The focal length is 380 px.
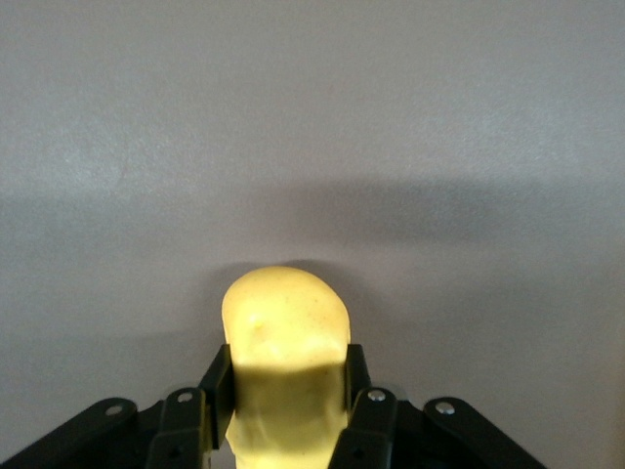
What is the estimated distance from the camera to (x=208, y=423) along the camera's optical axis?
119 mm

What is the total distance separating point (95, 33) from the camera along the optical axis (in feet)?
0.527

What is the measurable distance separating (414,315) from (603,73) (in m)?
0.143

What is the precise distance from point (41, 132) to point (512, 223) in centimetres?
21.9

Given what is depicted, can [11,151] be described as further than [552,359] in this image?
No

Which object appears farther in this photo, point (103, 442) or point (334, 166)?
point (334, 166)

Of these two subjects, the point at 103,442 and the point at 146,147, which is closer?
the point at 103,442

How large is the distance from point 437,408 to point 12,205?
19.1 centimetres

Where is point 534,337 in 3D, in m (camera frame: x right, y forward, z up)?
(0.110, 0.188, -0.049)

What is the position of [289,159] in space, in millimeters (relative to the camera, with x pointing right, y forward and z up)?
(-12, 172, 36)

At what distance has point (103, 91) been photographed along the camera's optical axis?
0.538 ft

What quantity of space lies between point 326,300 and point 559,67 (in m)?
0.152

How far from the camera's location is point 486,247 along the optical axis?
182 mm

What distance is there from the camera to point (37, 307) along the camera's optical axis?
17.2 cm

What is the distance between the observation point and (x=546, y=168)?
17.9 cm

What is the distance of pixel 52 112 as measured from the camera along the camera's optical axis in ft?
0.538

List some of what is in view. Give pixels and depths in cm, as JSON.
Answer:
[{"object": "potato", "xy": [283, 365], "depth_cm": 13.5}]

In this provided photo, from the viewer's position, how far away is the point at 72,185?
16.8cm
